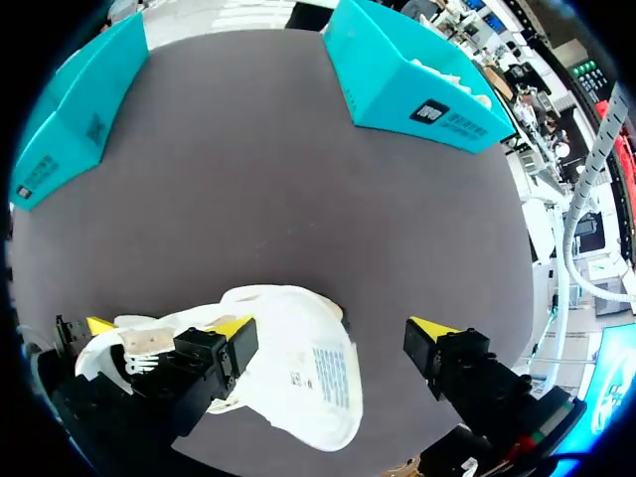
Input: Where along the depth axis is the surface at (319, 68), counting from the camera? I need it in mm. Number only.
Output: 280
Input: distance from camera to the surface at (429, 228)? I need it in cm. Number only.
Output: 30.5
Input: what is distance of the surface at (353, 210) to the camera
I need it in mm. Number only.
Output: 262
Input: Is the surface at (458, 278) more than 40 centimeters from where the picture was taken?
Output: no
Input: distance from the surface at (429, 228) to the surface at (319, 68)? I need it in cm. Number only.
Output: 34.5
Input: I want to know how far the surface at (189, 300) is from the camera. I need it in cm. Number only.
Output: 18.3
